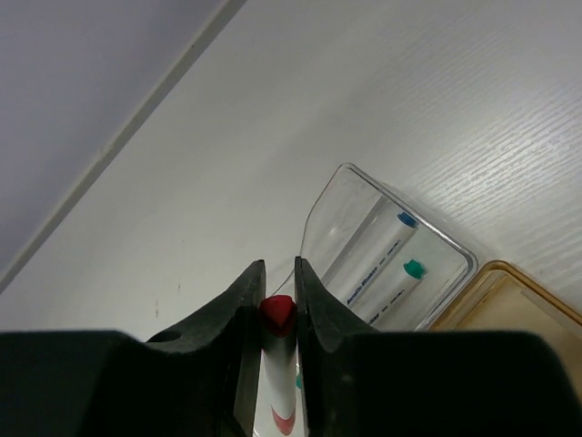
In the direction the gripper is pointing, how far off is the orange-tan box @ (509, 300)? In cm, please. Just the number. 0.9
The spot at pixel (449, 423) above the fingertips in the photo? No.
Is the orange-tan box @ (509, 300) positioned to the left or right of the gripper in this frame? right
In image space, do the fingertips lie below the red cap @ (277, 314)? No.
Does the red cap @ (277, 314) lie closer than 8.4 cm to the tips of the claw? Yes.
